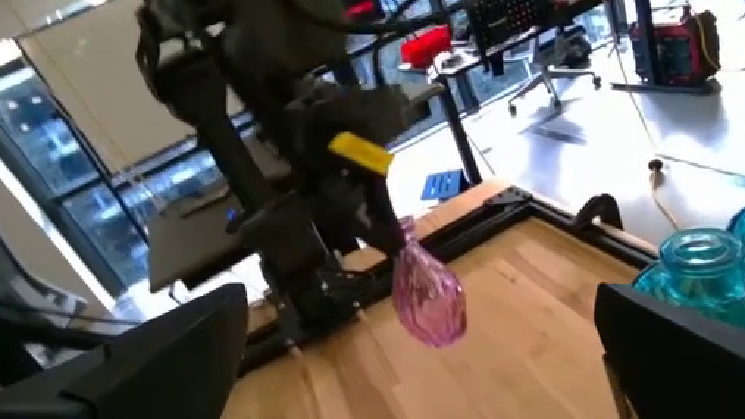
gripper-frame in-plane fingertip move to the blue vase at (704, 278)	Right 11.9 centimeters; down 3.4 centimeters
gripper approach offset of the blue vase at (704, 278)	7.5 centimeters
